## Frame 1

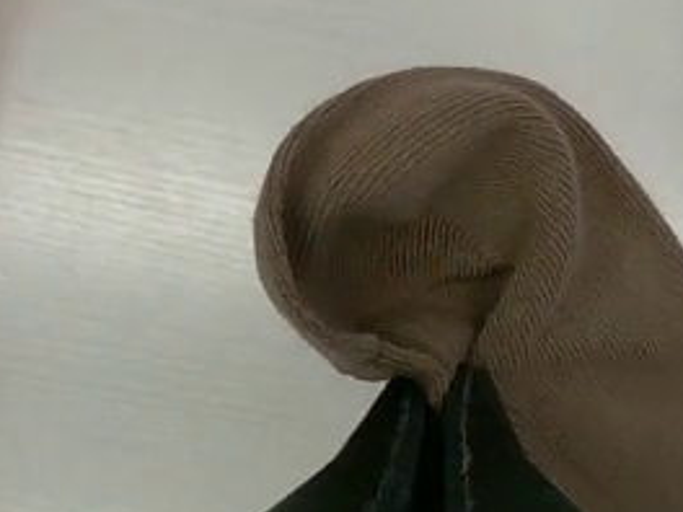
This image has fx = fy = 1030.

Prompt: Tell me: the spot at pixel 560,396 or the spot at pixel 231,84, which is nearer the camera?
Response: The spot at pixel 560,396

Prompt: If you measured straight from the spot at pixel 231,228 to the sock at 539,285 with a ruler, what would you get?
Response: 0.211 m

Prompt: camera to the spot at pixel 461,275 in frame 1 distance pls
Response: 0.155 m

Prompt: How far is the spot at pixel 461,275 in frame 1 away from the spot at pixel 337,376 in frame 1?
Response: 0.196 m

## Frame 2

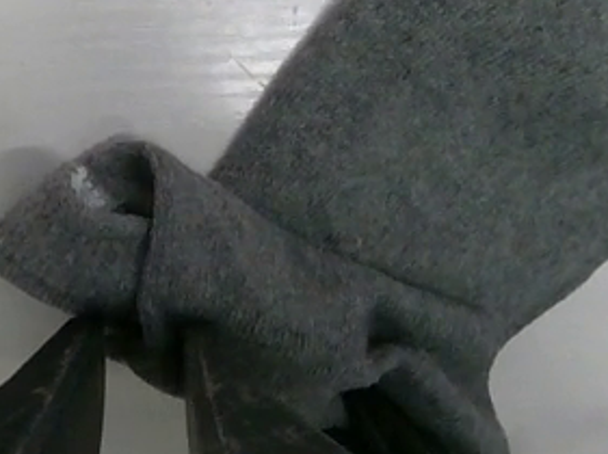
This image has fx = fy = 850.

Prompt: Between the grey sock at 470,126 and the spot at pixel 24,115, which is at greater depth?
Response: The grey sock at 470,126

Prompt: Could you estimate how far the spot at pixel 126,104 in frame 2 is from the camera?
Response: 0.137 m

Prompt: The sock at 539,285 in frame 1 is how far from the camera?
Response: 0.157 m

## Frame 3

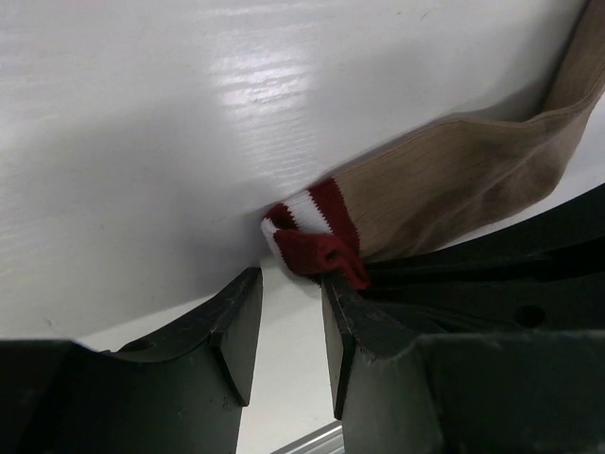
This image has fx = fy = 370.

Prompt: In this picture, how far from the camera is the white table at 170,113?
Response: 0.100 m

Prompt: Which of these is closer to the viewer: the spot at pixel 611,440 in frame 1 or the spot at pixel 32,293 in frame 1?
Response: The spot at pixel 611,440 in frame 1

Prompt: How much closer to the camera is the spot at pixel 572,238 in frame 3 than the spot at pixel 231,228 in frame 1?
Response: 0.242 m

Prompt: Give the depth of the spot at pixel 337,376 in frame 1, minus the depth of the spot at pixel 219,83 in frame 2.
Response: 0.204 m

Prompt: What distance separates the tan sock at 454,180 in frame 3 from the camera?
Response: 0.158 m

